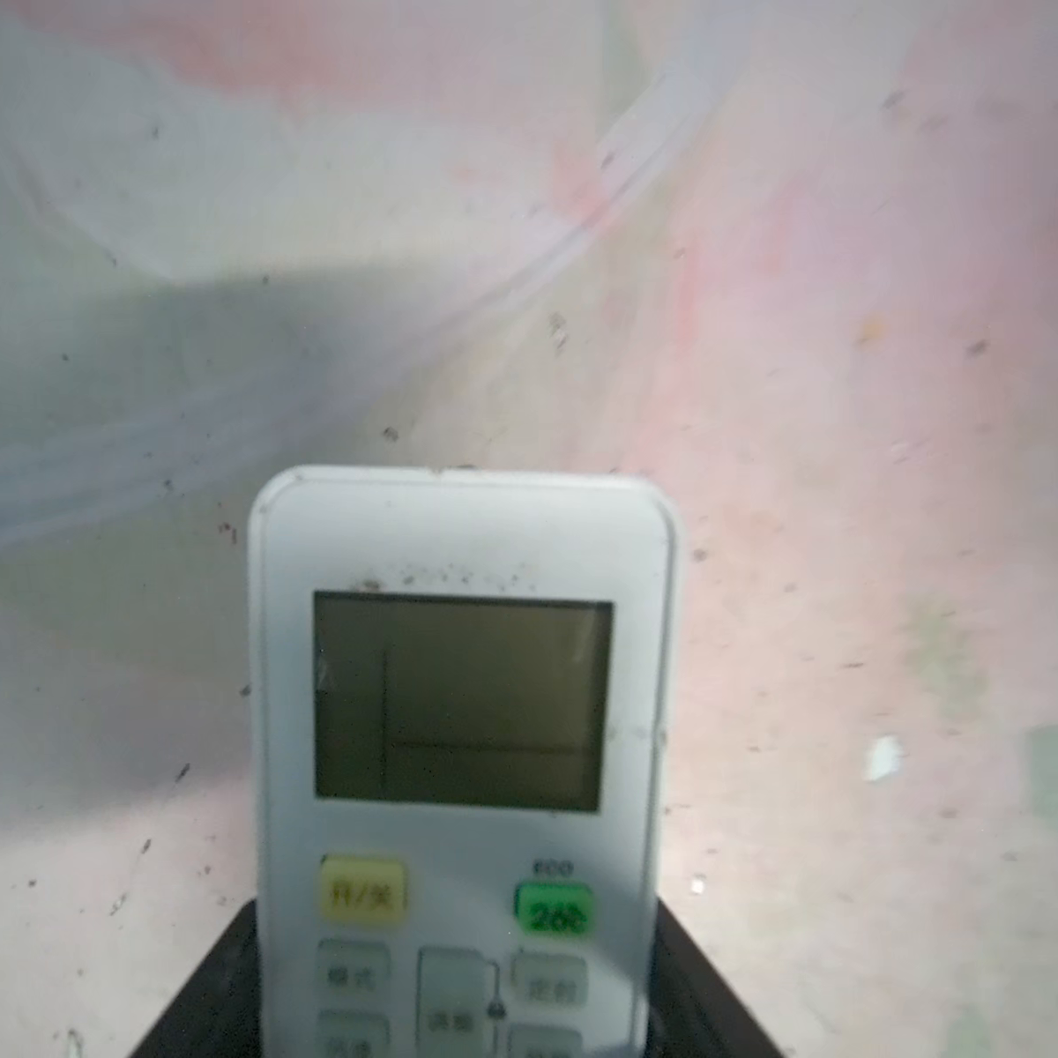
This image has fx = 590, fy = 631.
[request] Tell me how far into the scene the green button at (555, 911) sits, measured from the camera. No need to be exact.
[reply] 3 inches, roughly.
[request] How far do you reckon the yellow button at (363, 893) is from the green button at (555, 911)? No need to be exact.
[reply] The distance is about 1 inch.
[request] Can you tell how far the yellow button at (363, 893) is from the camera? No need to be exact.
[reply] Close to 3 inches.
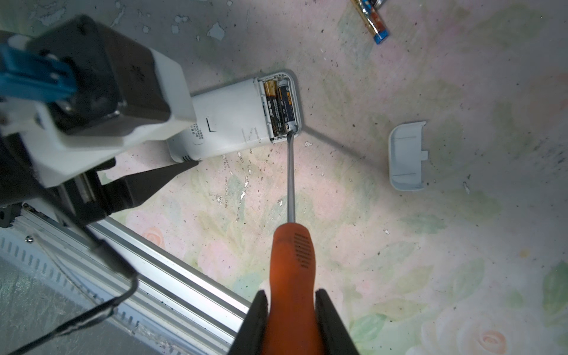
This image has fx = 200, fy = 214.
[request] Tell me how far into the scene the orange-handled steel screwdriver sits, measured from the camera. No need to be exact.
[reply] 3 inches, roughly.
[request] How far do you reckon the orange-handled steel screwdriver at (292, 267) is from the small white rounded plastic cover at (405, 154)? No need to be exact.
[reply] The distance is about 6 inches.
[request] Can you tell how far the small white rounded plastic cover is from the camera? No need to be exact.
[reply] Close to 7 inches.
